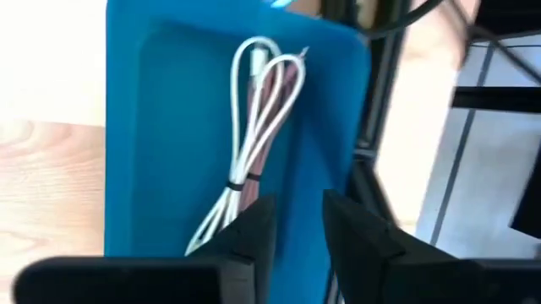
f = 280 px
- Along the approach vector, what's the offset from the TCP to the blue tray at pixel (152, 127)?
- Roughly 0.080 meters
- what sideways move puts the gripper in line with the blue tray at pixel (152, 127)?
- Left: 0.090 meters
